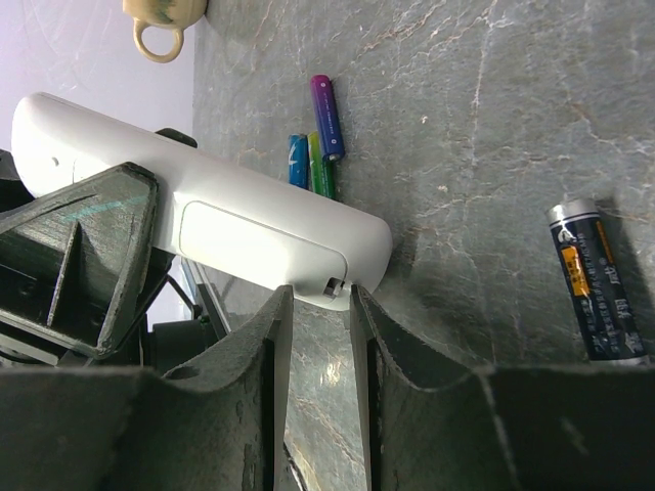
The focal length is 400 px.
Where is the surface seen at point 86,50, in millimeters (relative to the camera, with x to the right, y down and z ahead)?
(-327, -267, 541)

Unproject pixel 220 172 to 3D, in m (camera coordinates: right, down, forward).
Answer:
(-0.036, -0.025, 0.138)

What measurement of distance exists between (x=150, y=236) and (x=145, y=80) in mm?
536

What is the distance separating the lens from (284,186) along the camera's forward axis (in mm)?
143

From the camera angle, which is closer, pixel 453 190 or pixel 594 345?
pixel 594 345

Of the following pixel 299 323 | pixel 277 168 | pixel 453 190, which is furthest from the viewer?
pixel 277 168

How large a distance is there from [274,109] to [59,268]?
0.166 meters

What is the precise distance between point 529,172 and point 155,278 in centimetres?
15.7

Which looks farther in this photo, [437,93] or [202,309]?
[202,309]

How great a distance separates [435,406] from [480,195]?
8.5cm

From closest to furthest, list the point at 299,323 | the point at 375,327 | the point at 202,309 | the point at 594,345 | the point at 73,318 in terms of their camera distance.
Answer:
the point at 594,345 → the point at 375,327 → the point at 73,318 → the point at 299,323 → the point at 202,309

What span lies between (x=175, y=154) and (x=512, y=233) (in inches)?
4.28

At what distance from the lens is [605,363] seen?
0.078 meters

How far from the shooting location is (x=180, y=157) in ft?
0.446

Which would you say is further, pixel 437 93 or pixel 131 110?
pixel 131 110

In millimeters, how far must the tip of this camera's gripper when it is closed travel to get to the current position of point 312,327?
79

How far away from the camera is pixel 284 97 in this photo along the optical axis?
25.4 cm

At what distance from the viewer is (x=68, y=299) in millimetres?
156

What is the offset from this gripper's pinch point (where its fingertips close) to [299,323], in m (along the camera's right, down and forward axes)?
(-0.014, 0.029, 0.093)

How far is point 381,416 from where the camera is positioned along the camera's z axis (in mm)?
74

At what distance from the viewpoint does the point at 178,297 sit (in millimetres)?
638

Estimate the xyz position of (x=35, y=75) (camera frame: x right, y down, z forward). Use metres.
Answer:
(-0.387, -0.228, 0.527)

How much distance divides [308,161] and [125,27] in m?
0.497

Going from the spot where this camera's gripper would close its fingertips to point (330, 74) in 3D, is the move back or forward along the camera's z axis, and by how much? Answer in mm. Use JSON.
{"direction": "forward", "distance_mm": 48}

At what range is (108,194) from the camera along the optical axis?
13.0cm

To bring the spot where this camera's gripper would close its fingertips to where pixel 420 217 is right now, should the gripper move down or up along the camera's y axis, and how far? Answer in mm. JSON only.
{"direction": "up", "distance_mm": 28}

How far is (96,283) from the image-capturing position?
15.6 centimetres
